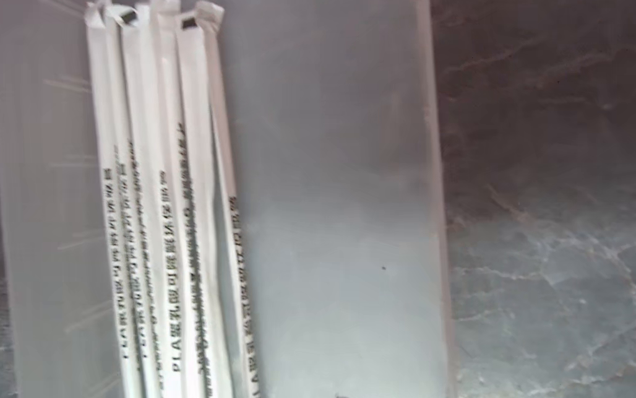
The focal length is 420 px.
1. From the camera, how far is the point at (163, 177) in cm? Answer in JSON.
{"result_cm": 19.5}
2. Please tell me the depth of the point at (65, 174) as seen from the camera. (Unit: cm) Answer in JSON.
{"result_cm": 19.4}
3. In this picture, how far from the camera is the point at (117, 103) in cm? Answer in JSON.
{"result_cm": 20.1}
